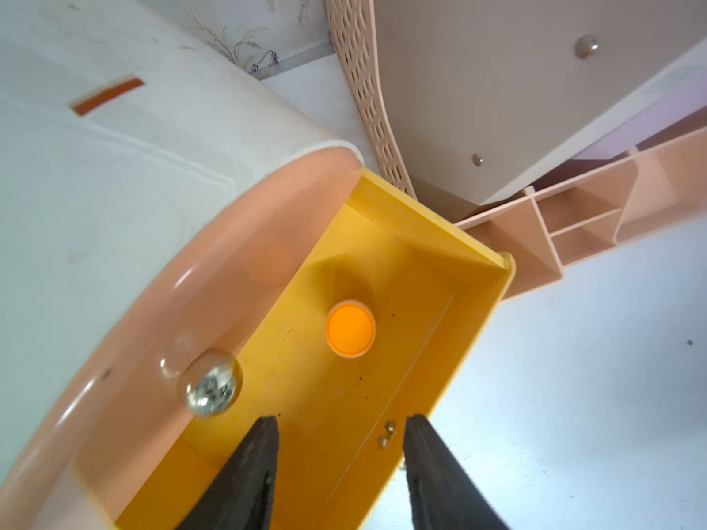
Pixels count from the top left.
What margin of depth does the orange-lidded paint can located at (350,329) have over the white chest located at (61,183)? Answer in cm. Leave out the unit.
10.6

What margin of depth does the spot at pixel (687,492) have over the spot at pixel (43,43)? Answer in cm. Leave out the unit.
19.4

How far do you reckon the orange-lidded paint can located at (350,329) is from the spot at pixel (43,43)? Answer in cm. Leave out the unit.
17.8

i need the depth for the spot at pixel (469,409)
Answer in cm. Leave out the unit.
30.7

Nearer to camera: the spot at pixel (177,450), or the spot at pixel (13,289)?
spot at pixel (13,289)

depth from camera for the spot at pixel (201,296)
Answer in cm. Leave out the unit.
8.5

